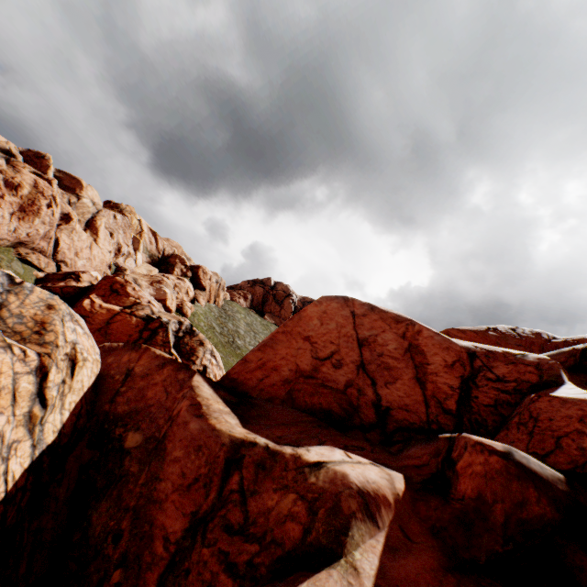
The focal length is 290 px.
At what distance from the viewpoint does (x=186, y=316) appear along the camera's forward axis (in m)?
40.8

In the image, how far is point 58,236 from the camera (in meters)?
23.4

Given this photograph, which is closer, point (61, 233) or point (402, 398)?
point (402, 398)

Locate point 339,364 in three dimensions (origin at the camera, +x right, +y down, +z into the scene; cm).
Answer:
(327, 501, 2070)

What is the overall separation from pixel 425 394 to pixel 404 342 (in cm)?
393

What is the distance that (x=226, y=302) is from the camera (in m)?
62.3

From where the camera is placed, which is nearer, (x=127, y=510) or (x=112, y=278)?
(x=127, y=510)

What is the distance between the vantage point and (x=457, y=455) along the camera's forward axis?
10281 mm

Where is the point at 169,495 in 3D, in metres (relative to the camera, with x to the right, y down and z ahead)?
(-4.12, 6.70, 9.72)

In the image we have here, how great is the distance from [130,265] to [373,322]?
1236 inches

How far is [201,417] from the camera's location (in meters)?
11.4

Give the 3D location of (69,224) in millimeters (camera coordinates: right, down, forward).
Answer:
(-18540, -5725, 24266)

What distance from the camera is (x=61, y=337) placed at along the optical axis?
1176 centimetres

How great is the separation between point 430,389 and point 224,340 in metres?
32.2

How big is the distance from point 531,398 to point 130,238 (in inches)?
1548

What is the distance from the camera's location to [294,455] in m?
10.1

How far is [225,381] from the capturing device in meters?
19.7

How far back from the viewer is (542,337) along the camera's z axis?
26297 mm

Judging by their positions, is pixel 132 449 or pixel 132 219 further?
pixel 132 219

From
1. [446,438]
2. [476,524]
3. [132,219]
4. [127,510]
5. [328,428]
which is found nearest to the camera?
[476,524]

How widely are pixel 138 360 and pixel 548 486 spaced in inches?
692

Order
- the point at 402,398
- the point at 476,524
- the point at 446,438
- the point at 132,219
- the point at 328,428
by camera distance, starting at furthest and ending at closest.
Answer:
1. the point at 132,219
2. the point at 402,398
3. the point at 328,428
4. the point at 446,438
5. the point at 476,524

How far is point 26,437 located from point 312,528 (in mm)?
9543
